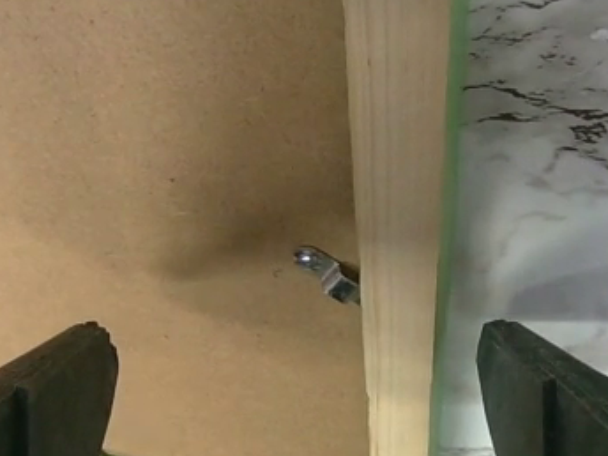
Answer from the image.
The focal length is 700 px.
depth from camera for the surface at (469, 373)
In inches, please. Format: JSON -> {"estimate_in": 6.8}
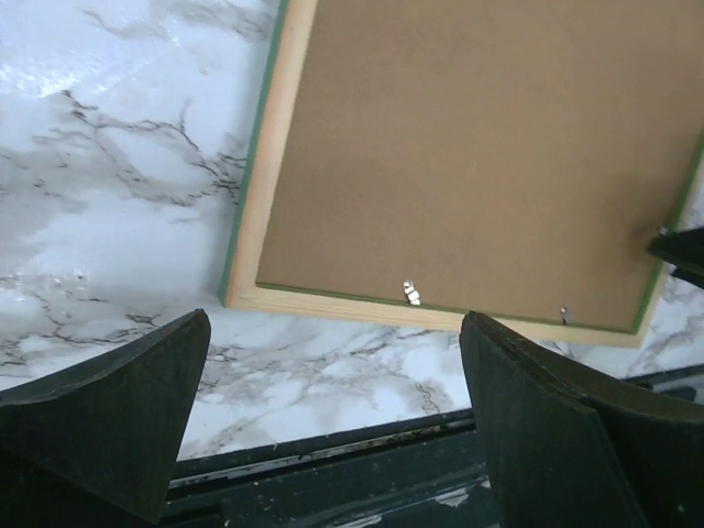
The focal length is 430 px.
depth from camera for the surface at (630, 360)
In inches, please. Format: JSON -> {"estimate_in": 19.3}
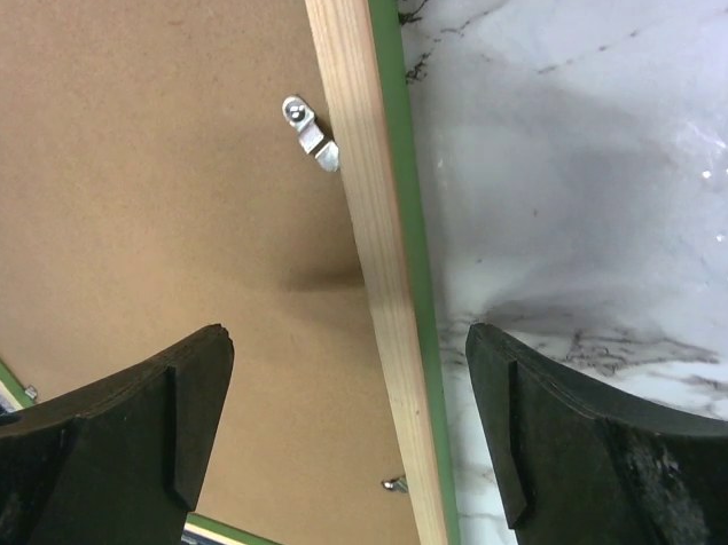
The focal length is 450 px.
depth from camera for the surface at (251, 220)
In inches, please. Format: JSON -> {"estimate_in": 6.3}
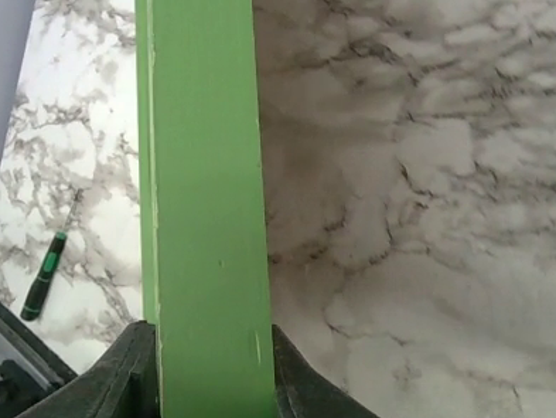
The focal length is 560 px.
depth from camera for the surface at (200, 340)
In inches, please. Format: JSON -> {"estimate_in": 4.3}
